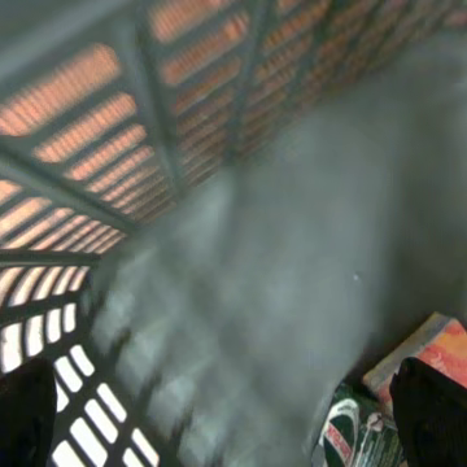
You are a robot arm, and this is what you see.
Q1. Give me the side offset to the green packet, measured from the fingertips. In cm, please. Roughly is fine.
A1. right 9 cm

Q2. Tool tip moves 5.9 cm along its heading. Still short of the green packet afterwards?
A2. yes

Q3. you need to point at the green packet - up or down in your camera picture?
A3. down

